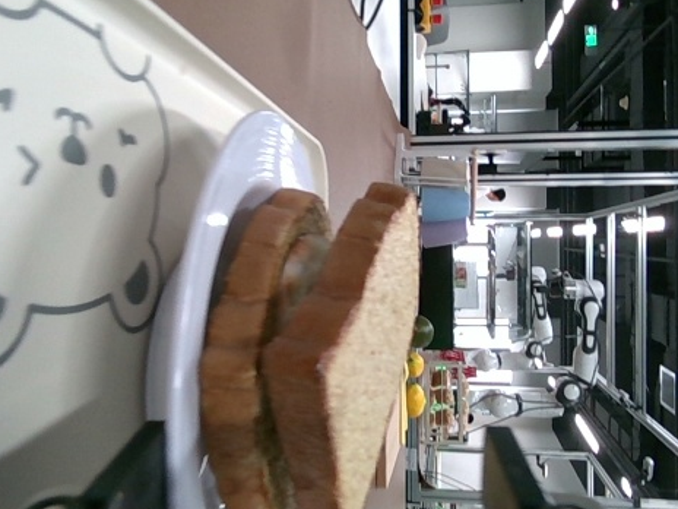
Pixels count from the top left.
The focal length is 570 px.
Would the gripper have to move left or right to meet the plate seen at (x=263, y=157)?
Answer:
Left, I think.
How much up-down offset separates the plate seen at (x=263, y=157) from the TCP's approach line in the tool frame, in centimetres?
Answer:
It's 9.2cm up.
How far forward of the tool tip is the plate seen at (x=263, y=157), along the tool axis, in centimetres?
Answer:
The plate seen at (x=263, y=157) is 8.0cm ahead.
